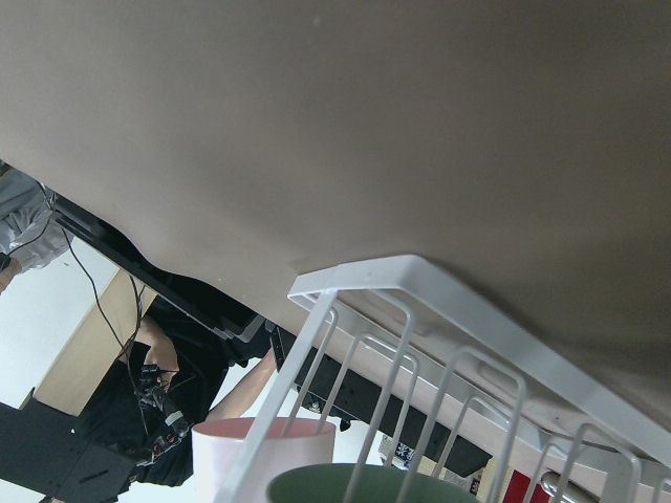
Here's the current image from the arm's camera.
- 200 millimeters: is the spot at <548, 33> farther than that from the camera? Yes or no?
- No
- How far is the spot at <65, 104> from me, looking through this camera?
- Maybe 214 millimeters.
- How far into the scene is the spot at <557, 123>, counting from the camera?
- It's 89 millimeters away.
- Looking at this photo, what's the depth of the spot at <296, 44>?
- Somewhere near 105 millimeters.
